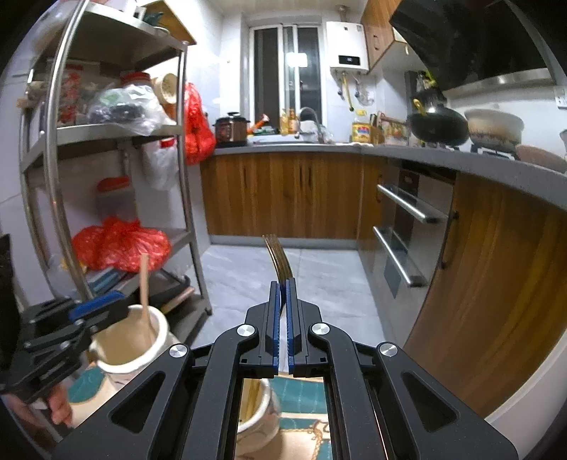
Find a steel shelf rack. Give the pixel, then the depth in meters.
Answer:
(191, 212), 0.835 meters

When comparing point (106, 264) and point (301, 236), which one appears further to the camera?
point (301, 236)

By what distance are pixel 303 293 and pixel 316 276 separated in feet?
0.640

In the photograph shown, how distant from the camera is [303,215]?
1.570 meters

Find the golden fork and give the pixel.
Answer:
[278, 258]

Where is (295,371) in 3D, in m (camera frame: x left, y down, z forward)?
(-0.004, 0.050, 0.068)

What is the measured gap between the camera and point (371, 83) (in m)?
1.515

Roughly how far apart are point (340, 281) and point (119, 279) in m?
1.154

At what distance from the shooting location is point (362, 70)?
4.673 feet

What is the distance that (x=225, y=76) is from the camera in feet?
5.157

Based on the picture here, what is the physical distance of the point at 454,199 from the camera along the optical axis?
39.4 cm

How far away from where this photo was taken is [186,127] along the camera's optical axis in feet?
3.746

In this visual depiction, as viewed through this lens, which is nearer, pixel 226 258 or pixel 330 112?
pixel 226 258

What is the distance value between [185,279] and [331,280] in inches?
32.88

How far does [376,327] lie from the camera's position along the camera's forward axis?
90.5 centimetres

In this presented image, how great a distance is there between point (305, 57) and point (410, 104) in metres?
1.123

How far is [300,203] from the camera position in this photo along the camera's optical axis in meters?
1.539

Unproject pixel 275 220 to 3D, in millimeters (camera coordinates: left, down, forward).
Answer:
(66, -98, 1615)

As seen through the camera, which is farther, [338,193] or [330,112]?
[330,112]
